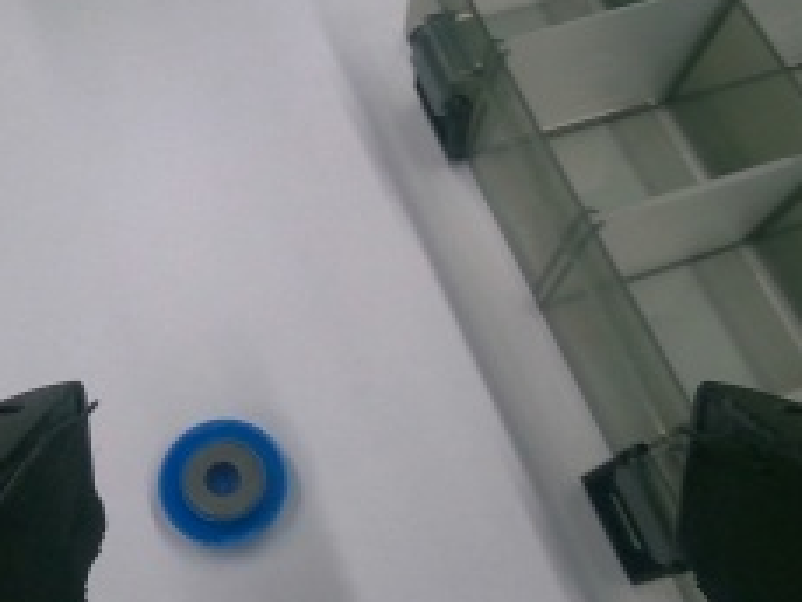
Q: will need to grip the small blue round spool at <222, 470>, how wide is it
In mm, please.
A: 29 mm.
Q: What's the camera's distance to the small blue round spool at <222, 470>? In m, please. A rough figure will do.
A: 0.17 m.
